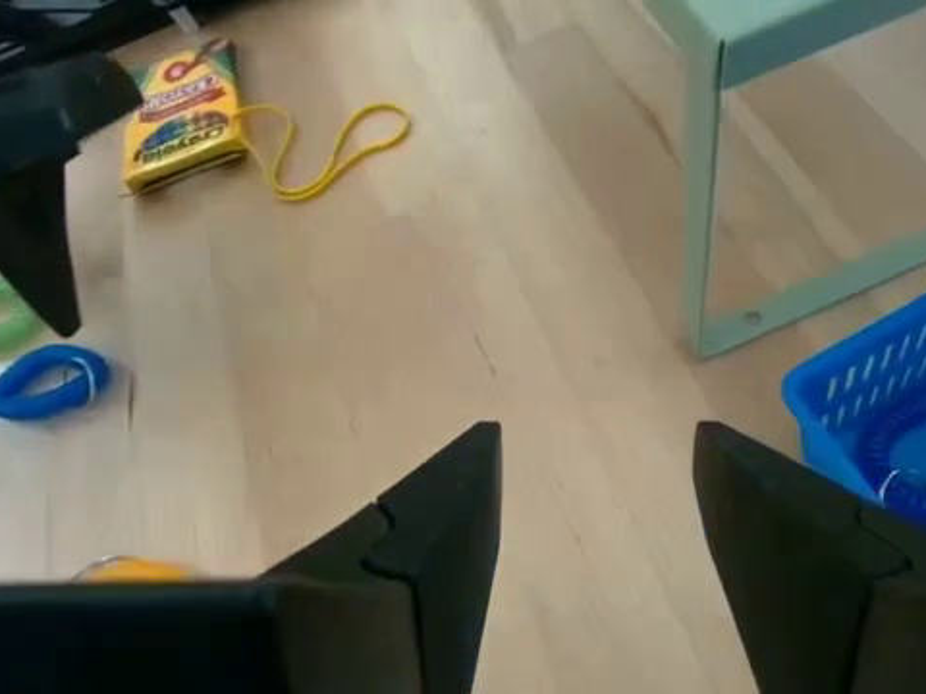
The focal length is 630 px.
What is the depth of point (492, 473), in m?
0.09
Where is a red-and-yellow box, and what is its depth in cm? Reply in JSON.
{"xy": [184, 132], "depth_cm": 36.2}
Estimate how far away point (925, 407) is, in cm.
22.8
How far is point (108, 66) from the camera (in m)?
0.22
